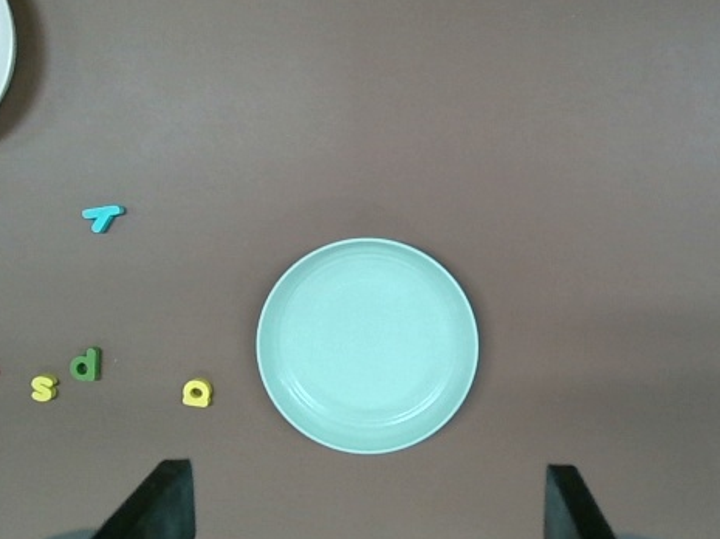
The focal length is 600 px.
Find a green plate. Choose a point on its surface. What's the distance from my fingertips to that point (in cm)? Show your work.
Where the fingertips would meet: pixel (374, 477), depth ≈ 16.4 cm
Green plate: pixel (369, 346), depth ≈ 55.8 cm
Forward = object depth − fingertip depth = 55.8 − 16.4 = 39.4 cm
Right of the fingertips ≈ -3.1 cm
Down from the fingertips ≈ 2.1 cm
Distance = √(forward² + right² + down²) = √(39.4² + (-3.1)² + 2.1²) = 39.6 cm
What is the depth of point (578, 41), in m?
0.526
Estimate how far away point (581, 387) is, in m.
0.564
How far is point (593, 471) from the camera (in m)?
0.574
